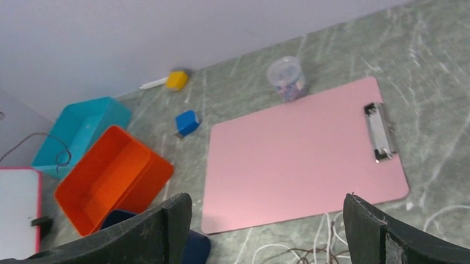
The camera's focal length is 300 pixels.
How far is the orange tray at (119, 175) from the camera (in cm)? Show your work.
Real size ≈ 20.2 cm
Edge pixels: (76, 227), (145, 145)
Size in the image = √((145 − 76)² + (227 − 145)²) = 107 px
Distance = focal length × real size / size in the image = 300 × 20.2 / 107 = 56.6 cm
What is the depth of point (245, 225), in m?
0.45
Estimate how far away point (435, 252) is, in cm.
7.3
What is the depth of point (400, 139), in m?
0.42
